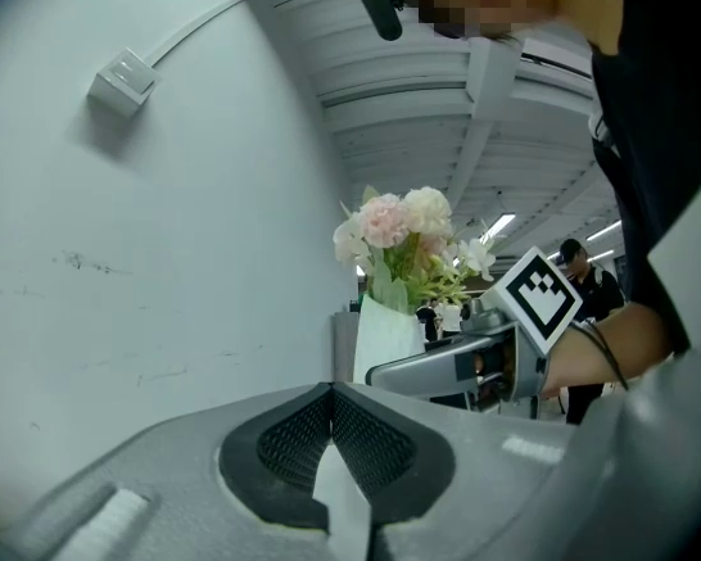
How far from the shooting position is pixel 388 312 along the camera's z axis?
0.560 ft

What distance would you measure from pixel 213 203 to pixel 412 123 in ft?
6.048

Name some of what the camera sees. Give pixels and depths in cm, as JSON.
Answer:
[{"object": "bouquet", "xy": [396, 226], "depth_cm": 13.9}]

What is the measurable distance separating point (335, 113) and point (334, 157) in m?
0.349

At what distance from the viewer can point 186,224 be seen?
0.271 m

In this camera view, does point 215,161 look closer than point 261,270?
Yes

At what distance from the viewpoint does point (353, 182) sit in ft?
7.297

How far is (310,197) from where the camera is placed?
883 mm

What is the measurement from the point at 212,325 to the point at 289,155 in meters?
0.707

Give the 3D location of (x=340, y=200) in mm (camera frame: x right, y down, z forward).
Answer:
(-73, -649, 1517)

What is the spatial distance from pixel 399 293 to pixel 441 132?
2089mm

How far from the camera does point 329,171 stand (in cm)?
125.8

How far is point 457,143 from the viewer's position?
159.7cm

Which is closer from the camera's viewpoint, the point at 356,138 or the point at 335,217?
the point at 335,217

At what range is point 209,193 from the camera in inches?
12.69

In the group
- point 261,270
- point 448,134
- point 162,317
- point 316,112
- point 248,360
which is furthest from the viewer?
point 448,134

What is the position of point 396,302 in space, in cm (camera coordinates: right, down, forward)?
(4.1, 1.9, 17.2)

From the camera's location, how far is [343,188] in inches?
66.52
